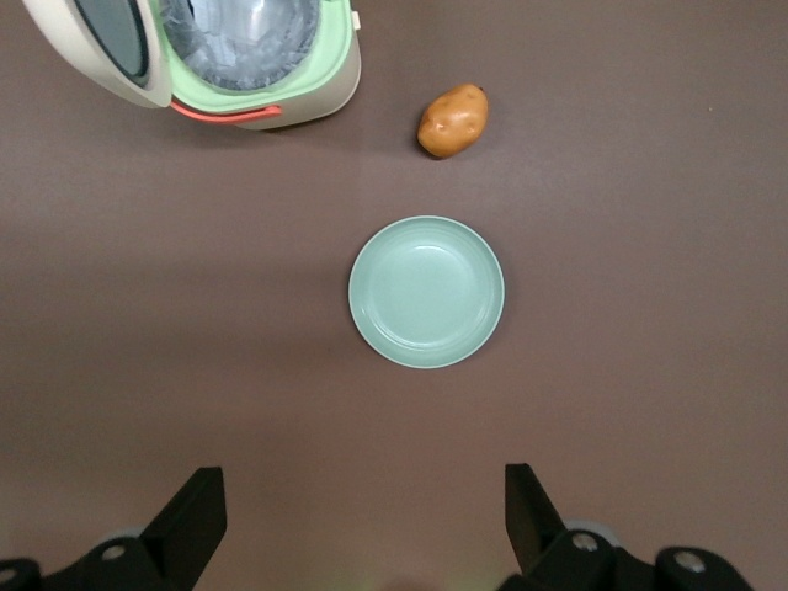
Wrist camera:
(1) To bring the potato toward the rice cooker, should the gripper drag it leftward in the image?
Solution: Yes.
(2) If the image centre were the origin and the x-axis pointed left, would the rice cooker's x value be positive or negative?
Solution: Positive.
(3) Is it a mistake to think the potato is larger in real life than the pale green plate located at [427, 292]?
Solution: Yes.
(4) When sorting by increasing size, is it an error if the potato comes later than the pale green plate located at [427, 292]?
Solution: Yes.
